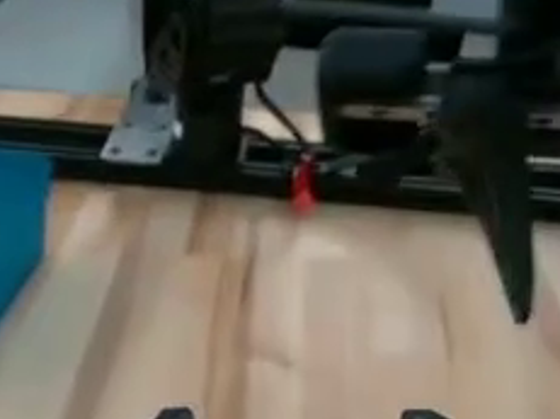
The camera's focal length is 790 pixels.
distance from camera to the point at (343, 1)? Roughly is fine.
The distance from the camera to the point at (343, 1) is 94 centimetres.
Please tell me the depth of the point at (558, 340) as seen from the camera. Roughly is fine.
The picture puts the point at (558, 340) at a depth of 52 centimetres.
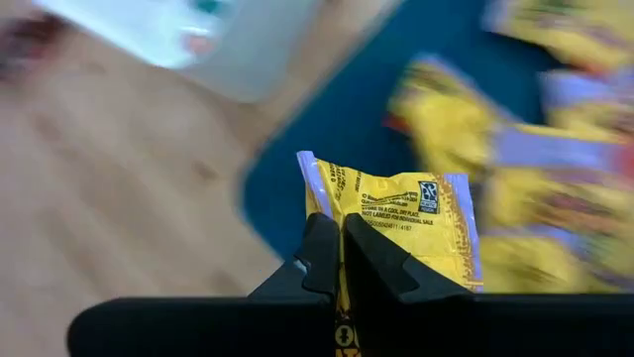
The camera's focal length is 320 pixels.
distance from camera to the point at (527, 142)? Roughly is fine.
The distance from the camera to the point at (527, 142) is 16 centimetres.
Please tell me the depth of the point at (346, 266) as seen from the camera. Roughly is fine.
The picture puts the point at (346, 266) at a depth of 9 centimetres.
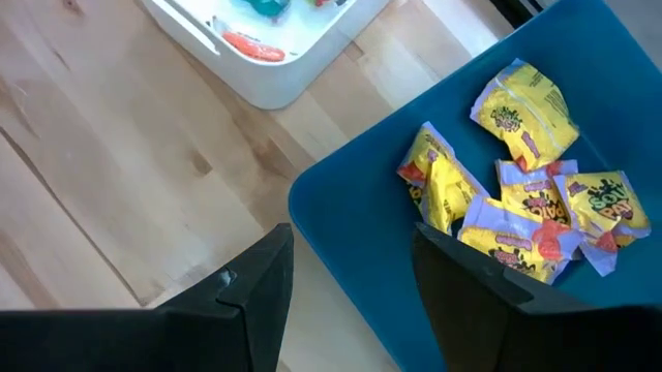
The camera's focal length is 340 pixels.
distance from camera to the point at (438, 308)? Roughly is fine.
The distance from the camera to the point at (438, 308) is 9 centimetres.
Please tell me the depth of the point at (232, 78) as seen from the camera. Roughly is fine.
The picture puts the point at (232, 78) at a depth of 21 centimetres.
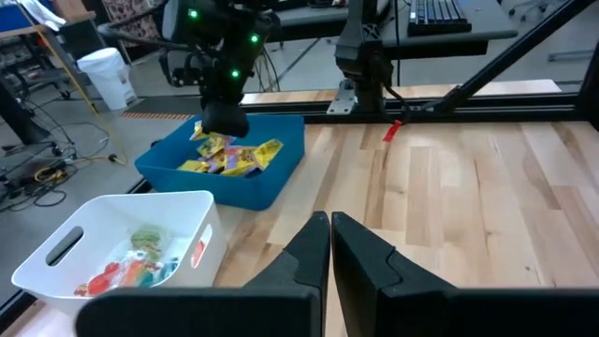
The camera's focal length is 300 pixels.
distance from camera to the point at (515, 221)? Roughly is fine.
The distance from the camera to the point at (515, 221) is 36 centimetres.
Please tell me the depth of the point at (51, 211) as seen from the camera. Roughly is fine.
The picture puts the point at (51, 211) at a depth of 215 centimetres.
